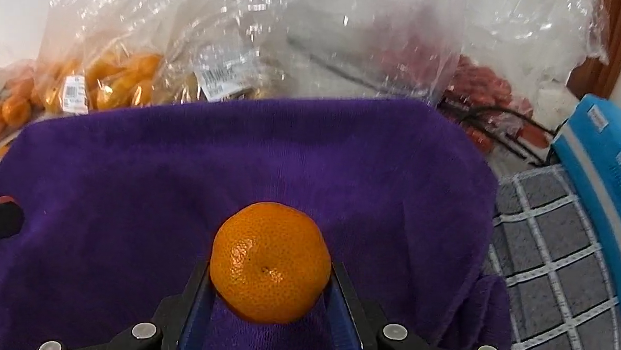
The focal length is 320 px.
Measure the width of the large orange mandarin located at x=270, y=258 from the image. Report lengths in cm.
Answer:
4.0 cm.
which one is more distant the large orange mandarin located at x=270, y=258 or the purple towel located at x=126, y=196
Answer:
The purple towel.
